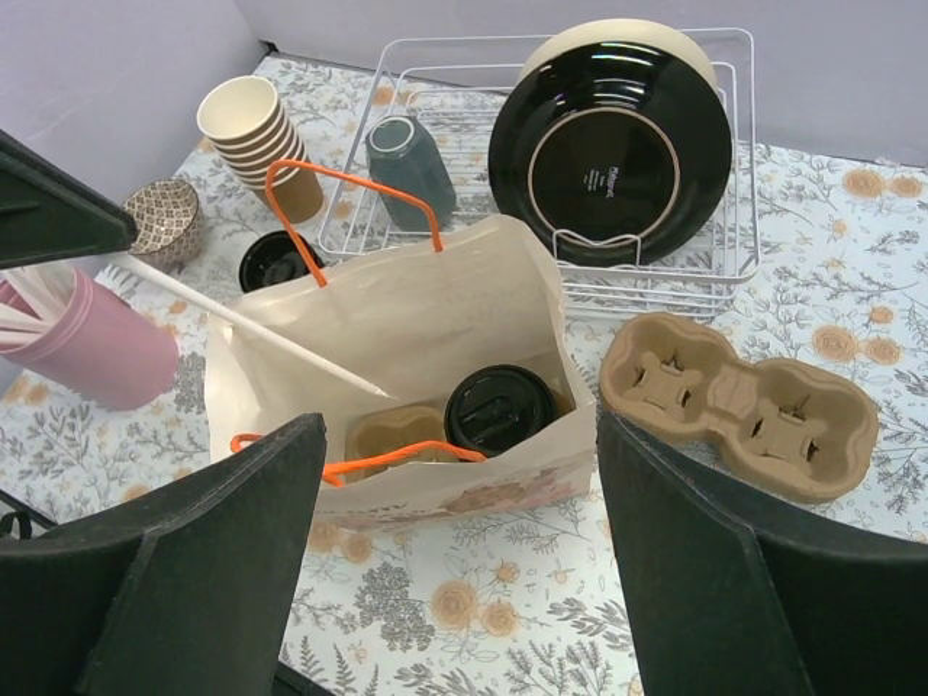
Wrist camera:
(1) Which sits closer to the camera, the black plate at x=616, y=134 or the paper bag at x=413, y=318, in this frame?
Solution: paper bag
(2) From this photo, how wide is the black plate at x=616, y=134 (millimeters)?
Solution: 215
